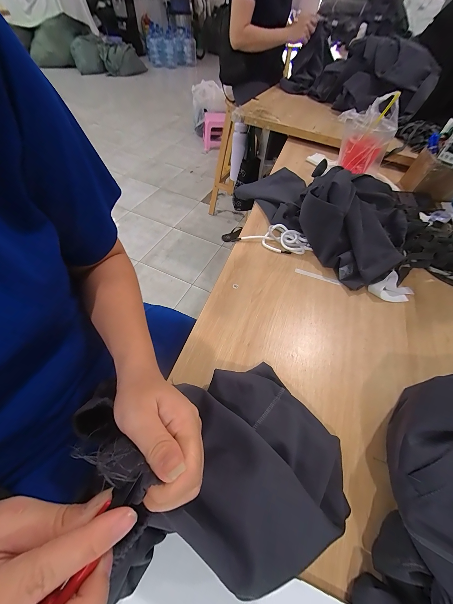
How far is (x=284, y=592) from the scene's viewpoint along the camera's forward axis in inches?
8.90

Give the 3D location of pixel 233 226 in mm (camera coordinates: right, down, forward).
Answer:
(53, -581, 1743)

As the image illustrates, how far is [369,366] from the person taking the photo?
0.37 metres

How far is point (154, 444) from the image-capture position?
154mm

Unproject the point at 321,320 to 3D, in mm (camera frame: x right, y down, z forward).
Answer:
(175, 35, 414)

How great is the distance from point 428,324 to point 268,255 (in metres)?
0.33

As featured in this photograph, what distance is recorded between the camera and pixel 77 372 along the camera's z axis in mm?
271

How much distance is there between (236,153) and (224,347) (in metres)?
1.14

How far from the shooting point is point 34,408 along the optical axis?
24.1 centimetres

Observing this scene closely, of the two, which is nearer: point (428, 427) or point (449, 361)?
point (428, 427)

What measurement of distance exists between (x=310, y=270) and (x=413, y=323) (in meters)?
0.21

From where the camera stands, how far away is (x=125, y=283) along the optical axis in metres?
0.31

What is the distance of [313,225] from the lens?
1.599 feet

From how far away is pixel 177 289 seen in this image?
138.9cm

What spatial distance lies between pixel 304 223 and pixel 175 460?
497 mm

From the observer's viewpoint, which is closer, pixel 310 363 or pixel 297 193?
pixel 310 363

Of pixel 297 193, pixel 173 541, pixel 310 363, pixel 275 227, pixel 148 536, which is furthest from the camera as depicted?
pixel 297 193

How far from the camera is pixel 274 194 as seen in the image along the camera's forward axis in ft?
2.04

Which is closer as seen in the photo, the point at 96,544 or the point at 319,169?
the point at 96,544

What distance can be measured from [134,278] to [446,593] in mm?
439

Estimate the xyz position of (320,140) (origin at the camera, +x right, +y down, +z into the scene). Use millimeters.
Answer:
(343, -588, 822)

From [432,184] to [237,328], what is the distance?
71.0cm

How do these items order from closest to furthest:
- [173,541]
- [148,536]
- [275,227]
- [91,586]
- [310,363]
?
[91,586] < [148,536] < [173,541] < [310,363] < [275,227]
